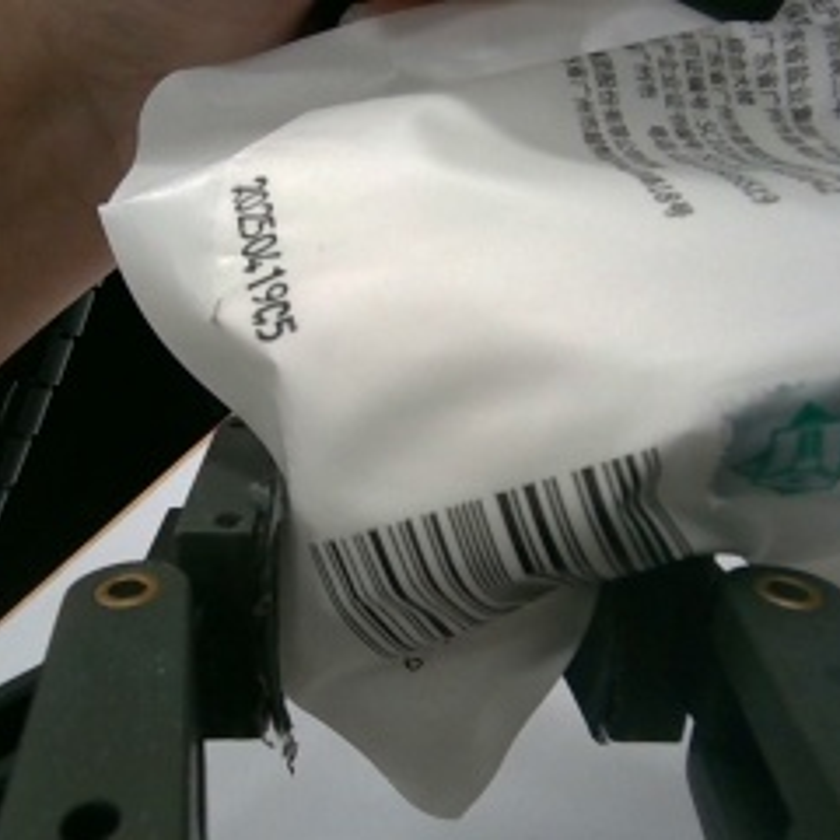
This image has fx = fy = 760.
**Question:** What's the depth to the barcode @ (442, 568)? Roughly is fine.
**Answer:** Depth: 7cm.

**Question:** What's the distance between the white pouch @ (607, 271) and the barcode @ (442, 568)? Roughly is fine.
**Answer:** My estimate is 3cm.

